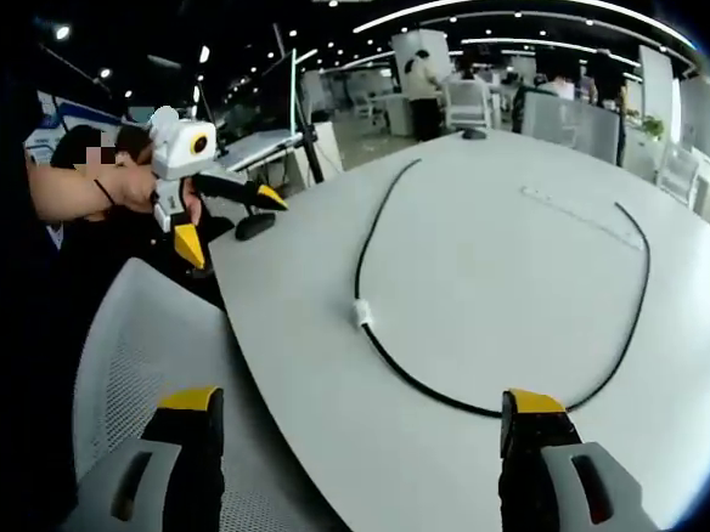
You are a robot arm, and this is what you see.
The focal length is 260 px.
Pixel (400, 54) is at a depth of 401.1 cm.
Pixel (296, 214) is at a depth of 55.0 cm.
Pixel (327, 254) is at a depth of 40.5 cm.
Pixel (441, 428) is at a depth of 17.6 cm.
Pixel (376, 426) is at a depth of 19.1 cm.
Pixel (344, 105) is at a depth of 443.1 cm.
